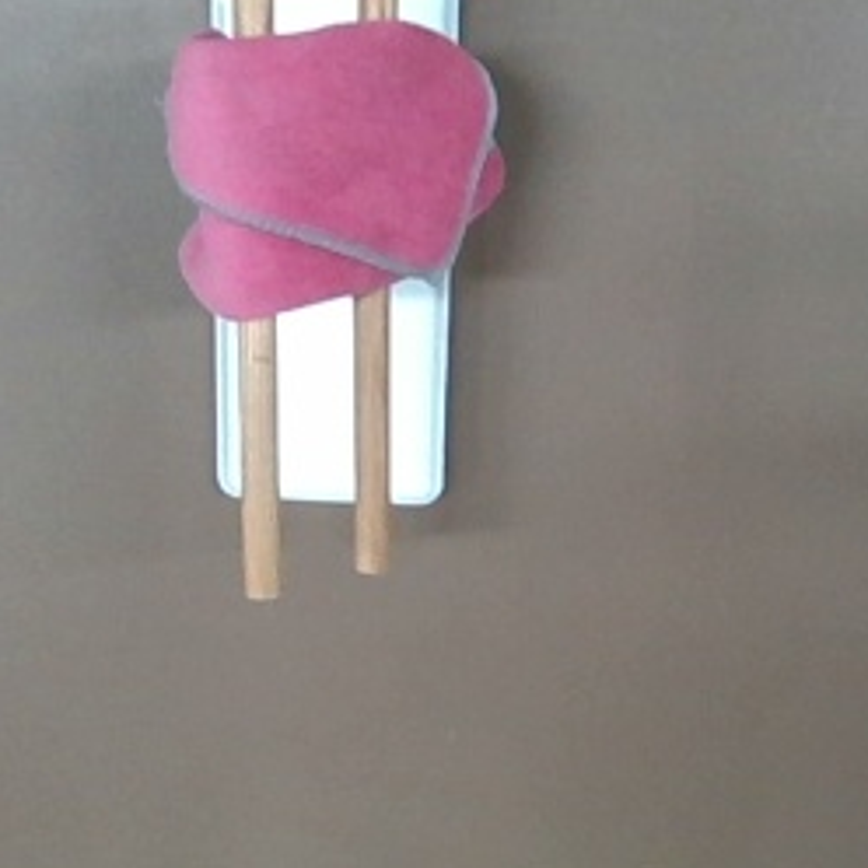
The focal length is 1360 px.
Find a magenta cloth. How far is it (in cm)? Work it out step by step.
Position in the image: (341, 159)
Edge pixels: (322, 28), (349, 293)
Span in the image = √((349 - 322)² + (293 - 28)²) = 266 px
True span ≈ 9.3 cm
Distance from the camera = focal length · true span / span in the image = 1360 · 9.3 / 266 = 47.5 cm
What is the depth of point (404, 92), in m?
0.491
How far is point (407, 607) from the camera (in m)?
0.660
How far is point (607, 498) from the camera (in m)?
0.643
